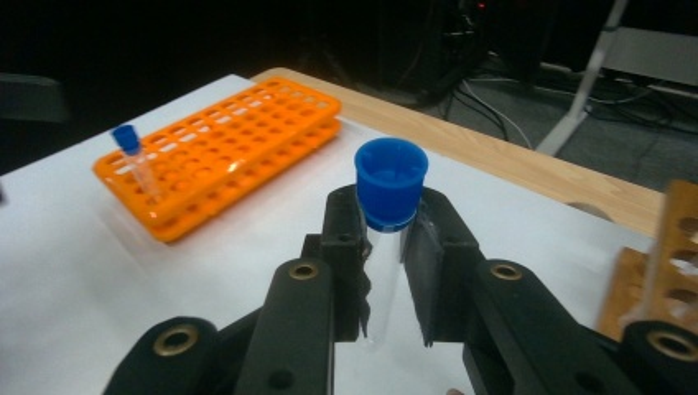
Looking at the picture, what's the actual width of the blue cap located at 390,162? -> Maybe 1.2 cm.
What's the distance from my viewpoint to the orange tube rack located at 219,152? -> It's roughly 35.3 cm from the lens.
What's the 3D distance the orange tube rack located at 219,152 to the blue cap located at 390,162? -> approx 31.5 cm
